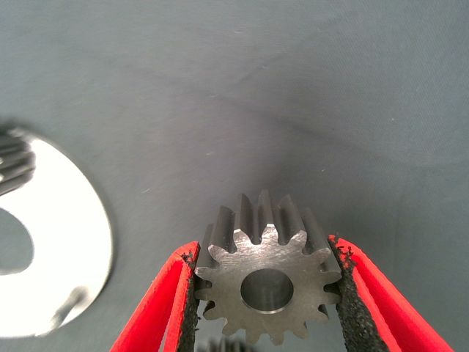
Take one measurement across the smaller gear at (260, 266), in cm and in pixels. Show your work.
Real span ≈ 3.9 cm
Opposite edges: (197, 265), (339, 269)
Span in the image = √((339 − 197)² + (269 − 265)²) = 142 px
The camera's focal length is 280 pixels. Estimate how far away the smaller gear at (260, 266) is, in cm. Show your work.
Distance = focal length × real span ÷ span in the image = 280 × 3.9 ÷ 142 = 7.7 cm
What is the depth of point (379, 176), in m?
0.172
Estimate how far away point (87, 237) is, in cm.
16.1
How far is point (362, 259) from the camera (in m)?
0.076
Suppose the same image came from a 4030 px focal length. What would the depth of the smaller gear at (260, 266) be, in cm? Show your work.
Distance = focal length × real span ÷ span in the image = 4030 × 3.9 ÷ 142 = 110.7 cm
